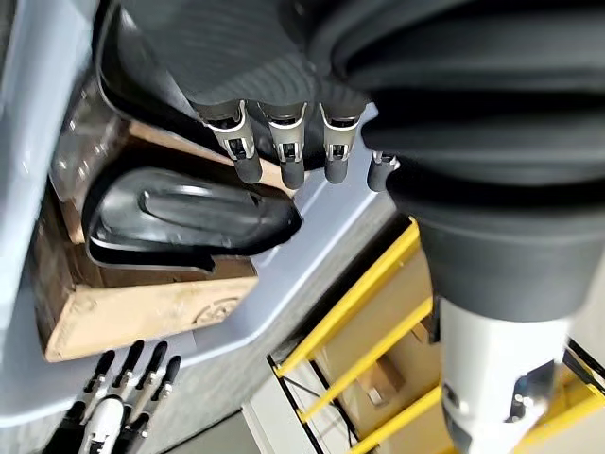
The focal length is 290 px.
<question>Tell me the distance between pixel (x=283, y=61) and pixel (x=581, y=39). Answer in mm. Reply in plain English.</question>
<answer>Taking depth into account, pixel (x=283, y=61) and pixel (x=581, y=39) are 57 mm apart.</answer>
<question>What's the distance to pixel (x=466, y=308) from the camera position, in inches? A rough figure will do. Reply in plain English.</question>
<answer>From the lens, pixel (x=466, y=308) is about 3 in away.</answer>
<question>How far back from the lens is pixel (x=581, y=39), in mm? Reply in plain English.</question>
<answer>The z-distance from the camera to pixel (x=581, y=39) is 35 mm.</answer>
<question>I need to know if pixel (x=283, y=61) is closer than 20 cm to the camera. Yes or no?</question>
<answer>yes</answer>
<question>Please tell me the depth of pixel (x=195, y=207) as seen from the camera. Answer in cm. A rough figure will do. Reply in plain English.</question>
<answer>The range from the camera to pixel (x=195, y=207) is 32 cm.</answer>
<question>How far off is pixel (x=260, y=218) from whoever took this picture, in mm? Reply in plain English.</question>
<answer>The camera is separated from pixel (x=260, y=218) by 393 mm.</answer>
